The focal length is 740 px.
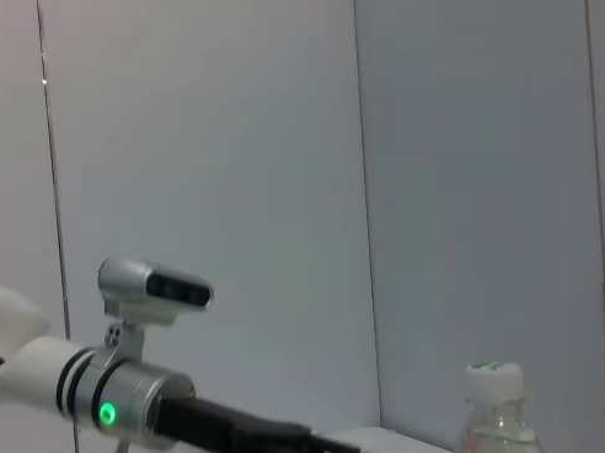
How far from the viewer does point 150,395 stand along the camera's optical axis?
20.29 inches

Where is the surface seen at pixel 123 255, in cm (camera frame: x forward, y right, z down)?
(86.2, -20.8, 3.4)

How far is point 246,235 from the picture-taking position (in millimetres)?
928

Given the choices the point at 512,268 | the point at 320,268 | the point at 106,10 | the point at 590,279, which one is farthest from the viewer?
the point at 320,268

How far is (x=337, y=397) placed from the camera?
981mm

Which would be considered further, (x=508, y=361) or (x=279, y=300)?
(x=279, y=300)

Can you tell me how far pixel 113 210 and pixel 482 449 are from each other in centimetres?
56.1

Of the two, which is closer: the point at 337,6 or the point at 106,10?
the point at 106,10

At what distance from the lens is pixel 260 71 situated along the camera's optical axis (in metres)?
0.941

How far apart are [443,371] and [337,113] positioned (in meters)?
0.360

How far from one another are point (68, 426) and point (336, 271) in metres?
0.382

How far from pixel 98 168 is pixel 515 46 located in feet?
1.531

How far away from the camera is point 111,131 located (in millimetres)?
859

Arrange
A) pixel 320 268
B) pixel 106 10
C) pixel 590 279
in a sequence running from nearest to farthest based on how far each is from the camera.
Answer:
pixel 590 279 < pixel 106 10 < pixel 320 268

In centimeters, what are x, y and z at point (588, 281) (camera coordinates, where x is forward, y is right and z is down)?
(67.7, 25.6, 5.0)

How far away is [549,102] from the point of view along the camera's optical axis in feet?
2.315

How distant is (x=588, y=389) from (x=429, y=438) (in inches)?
10.69

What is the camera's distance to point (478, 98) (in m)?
0.789

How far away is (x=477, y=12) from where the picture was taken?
0.785 m

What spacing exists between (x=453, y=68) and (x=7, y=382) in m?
0.552

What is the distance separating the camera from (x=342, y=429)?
98.2 cm

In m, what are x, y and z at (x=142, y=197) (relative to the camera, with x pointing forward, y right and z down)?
(0.873, -0.188, -0.035)

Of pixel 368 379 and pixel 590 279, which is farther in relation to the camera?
pixel 368 379
